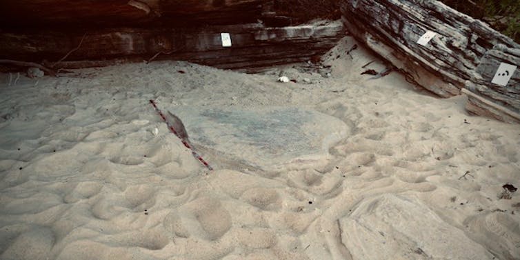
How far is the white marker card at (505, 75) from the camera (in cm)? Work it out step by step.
Edge pixels: (509, 64), (498, 85)
Physical size: about 26.8 cm
Size in pixels = sqrt((509 - 498)^2 + (85 - 64)^2) = 24 px
Focal length: about 330 px
Depth = focal length * physical size / size in pixels = 330 * 26.8 / 24 = 368.5 cm
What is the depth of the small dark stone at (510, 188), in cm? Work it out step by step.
Edge pixels: (503, 184), (516, 190)
Physical size: about 11.1 cm
Size in pixels = sqrt((516 - 503)^2 + (190 - 184)^2) = 14 px
Depth = focal length * physical size / size in pixels = 330 * 11.1 / 14 = 261.6 cm
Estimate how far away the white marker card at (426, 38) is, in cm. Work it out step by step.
Edge pixels: (432, 31), (420, 44)
Physical size: about 25.2 cm
Size in pixels = sqrt((432 - 420)^2 + (44 - 31)^2) = 18 px
Depth = focal length * physical size / size in pixels = 330 * 25.2 / 18 = 462.0 cm
